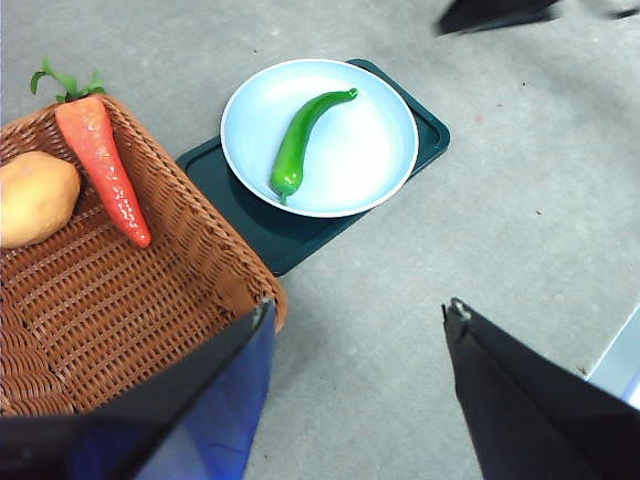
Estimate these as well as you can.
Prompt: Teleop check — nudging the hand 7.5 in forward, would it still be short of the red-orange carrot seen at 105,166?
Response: yes

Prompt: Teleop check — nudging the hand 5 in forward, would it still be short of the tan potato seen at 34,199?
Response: yes

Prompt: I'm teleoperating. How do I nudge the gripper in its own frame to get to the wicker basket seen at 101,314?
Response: 8.5 in left / 5.9 in down / 9.7 in forward

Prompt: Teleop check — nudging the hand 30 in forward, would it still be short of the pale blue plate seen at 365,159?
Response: no

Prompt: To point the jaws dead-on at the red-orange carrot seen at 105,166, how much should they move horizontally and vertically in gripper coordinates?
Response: 8.6 in left / 1.6 in down

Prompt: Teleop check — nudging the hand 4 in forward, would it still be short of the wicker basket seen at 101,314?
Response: yes

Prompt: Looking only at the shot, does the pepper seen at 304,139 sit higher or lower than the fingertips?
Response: higher

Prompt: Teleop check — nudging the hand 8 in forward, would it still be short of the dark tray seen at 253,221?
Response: yes

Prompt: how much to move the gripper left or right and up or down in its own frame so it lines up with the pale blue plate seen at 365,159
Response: 0.1 in right / 2.4 in down

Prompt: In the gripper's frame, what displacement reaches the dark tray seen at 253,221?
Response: 4.1 in left / 4.1 in down / 13.2 in forward

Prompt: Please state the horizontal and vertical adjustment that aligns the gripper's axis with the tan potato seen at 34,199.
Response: 10.2 in left / 2.2 in down

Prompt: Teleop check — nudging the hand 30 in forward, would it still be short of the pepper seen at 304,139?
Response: no

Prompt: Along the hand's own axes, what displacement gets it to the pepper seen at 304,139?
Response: 2.3 in left / 1.4 in down / 15.5 in forward

